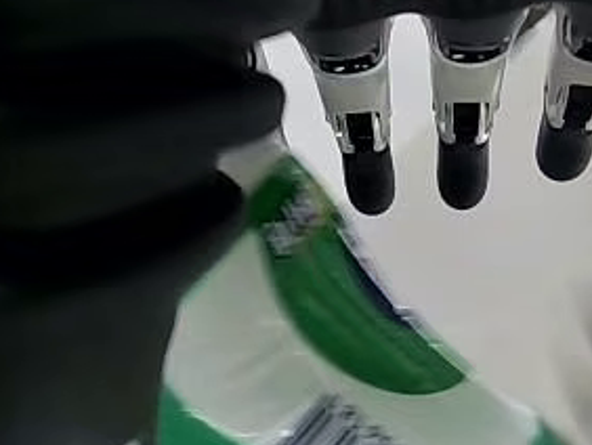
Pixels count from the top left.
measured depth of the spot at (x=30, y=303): 5.1 cm.
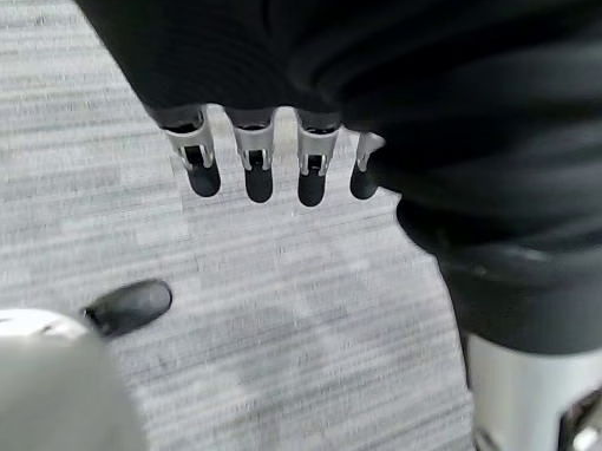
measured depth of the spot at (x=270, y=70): 6.9 cm.
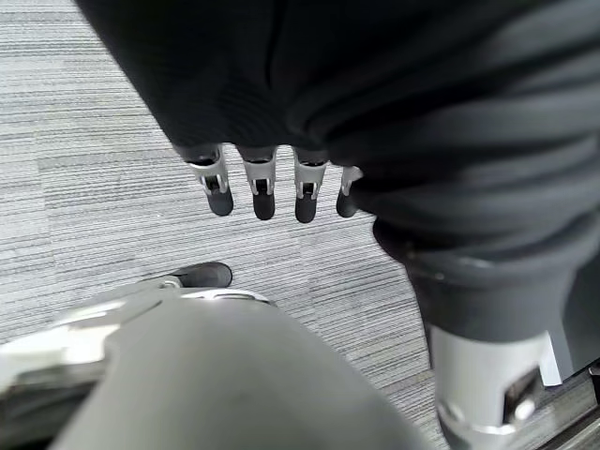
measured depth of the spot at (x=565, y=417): 88.5 cm.
